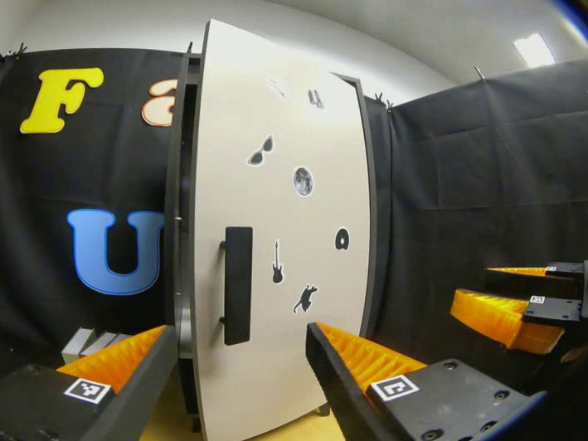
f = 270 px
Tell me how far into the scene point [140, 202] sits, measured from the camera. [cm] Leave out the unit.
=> 72.5
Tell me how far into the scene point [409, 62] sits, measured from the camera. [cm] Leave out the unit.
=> 161.5
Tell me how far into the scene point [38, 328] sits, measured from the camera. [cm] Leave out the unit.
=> 49.8
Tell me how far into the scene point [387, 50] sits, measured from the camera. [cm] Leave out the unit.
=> 149.7
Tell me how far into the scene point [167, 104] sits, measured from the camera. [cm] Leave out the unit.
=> 77.2
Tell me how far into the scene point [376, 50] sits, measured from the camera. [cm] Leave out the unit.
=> 142.3
